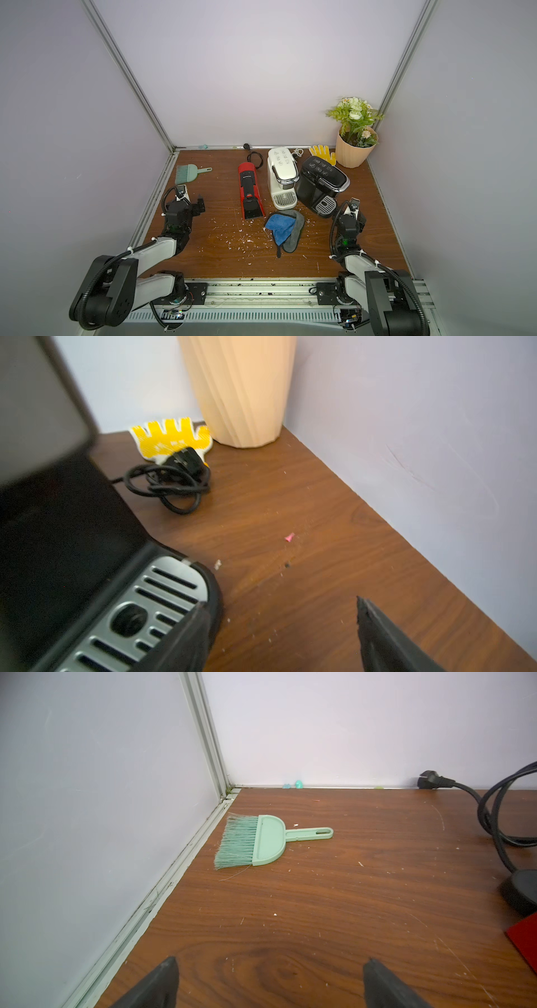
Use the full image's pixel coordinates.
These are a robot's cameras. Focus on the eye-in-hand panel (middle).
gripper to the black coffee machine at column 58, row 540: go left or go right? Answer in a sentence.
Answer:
The black coffee machine at column 58, row 540 is positioned to the gripper's left.
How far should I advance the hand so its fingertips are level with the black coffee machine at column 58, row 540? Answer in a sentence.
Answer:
Ignoring sideways offset, the black coffee machine at column 58, row 540 is ahead of the fingertips along the tool axis by 30 millimetres.
